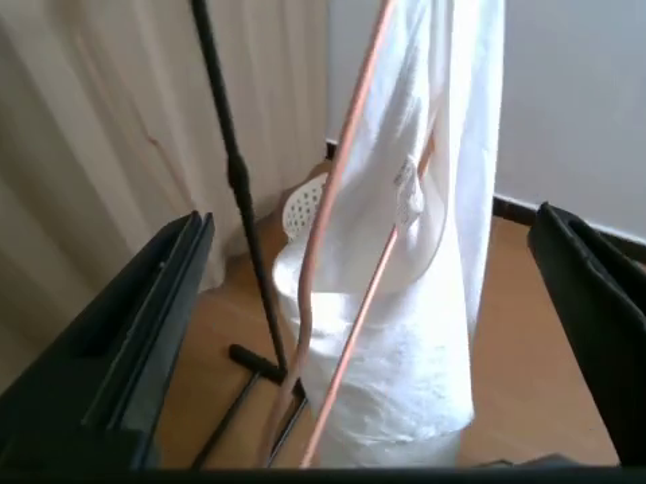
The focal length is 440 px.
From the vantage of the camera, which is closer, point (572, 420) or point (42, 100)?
point (42, 100)

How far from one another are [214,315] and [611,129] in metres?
1.388

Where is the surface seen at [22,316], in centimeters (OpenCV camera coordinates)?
(-61.5, 15.3, 91.1)

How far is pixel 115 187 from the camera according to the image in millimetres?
965

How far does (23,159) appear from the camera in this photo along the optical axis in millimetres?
779

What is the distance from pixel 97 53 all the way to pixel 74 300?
1.786ft

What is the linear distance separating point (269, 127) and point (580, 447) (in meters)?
1.303

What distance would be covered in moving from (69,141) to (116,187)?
156mm

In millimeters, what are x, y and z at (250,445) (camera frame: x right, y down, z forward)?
(-195, 557, 1196)

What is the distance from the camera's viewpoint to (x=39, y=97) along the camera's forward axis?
2.473 feet

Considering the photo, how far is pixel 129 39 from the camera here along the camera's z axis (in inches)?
32.34

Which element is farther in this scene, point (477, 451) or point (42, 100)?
point (477, 451)

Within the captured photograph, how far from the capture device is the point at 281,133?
4.994ft

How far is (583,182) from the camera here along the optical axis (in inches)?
57.16

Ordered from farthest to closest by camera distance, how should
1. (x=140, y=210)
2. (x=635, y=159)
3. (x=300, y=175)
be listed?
(x=300, y=175)
(x=635, y=159)
(x=140, y=210)

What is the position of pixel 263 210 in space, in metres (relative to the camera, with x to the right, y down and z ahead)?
(-0.225, -0.120, 1.671)

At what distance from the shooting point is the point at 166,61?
92.0 cm

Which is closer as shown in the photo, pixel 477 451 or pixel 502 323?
pixel 477 451

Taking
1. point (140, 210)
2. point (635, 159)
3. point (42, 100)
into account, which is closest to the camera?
point (42, 100)

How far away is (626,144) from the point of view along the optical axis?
129.5cm

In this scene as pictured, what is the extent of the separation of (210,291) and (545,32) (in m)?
1.321

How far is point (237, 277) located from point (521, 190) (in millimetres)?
1100

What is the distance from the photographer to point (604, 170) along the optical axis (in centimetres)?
138.3
